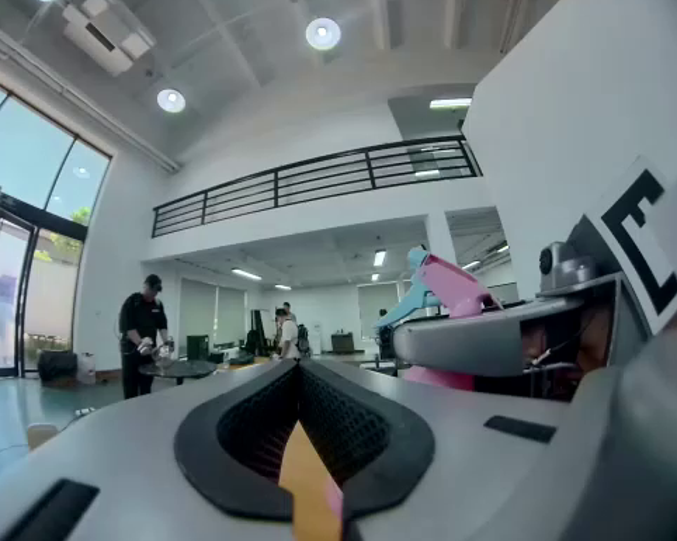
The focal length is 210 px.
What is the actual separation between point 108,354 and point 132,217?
7.864ft

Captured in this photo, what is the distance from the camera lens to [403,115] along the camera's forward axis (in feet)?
10.858

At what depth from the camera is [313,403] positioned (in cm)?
9.1

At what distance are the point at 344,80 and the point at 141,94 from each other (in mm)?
3660

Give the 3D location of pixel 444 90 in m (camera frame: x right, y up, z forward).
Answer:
(1.831, 2.790, 2.649)

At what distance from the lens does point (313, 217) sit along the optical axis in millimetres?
2443

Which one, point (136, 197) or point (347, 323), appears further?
point (347, 323)

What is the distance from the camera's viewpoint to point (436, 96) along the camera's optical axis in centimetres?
273.7

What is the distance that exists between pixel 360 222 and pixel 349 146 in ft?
4.134

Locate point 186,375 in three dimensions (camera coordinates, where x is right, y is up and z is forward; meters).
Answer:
(-1.159, -0.868, 1.314)

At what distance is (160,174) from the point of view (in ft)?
10.255

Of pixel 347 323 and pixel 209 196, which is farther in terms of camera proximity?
pixel 347 323

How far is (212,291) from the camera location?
15.002 feet

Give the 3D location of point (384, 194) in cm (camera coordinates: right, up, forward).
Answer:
(53.8, 85.5, 234.6)

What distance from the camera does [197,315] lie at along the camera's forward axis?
13.073ft

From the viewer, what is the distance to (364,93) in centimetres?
270.4

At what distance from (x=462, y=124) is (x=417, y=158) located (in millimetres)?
816

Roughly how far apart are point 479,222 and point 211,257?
4.465 m

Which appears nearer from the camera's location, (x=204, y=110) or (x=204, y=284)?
(x=204, y=110)

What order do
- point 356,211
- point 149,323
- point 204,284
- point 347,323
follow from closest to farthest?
point 149,323 < point 356,211 < point 204,284 < point 347,323

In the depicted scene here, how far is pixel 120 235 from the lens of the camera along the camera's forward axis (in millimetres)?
2333

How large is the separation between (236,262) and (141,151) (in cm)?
298.1

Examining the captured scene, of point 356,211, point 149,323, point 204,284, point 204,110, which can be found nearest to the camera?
point 149,323
